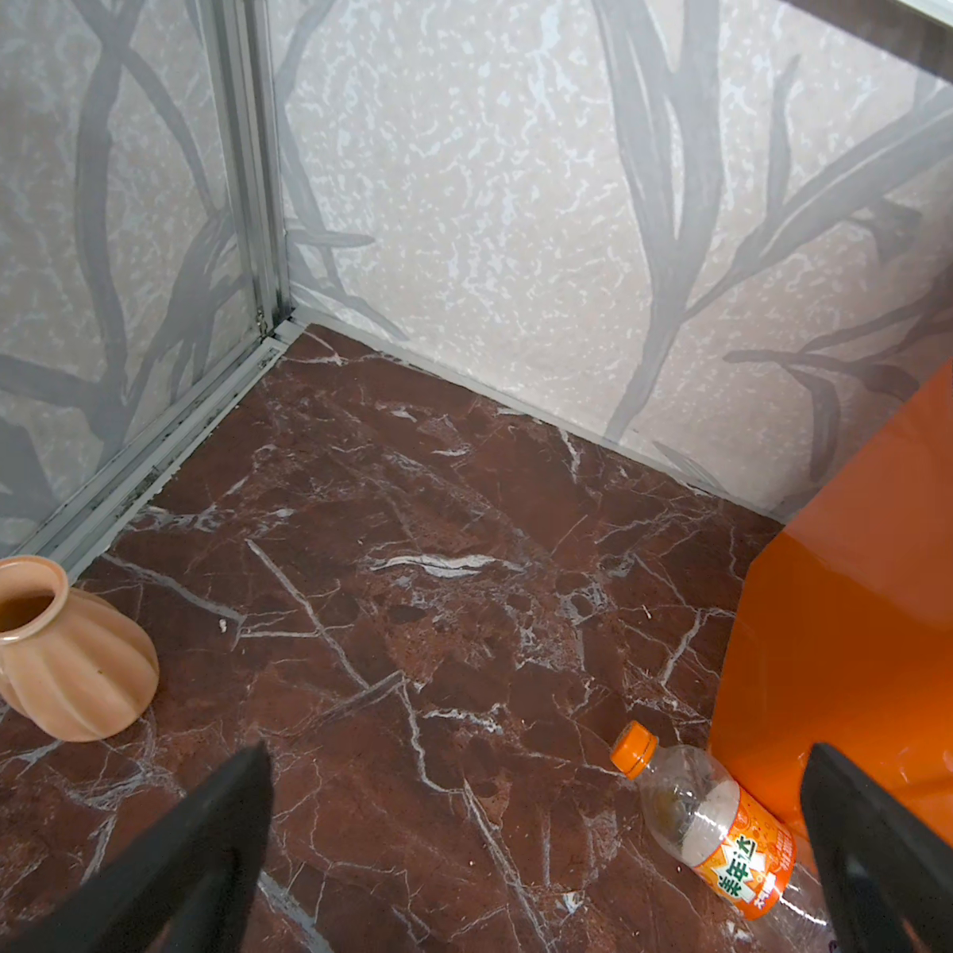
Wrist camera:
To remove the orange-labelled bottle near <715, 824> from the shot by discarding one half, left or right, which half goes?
right

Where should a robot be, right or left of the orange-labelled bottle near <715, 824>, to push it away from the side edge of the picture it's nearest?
right

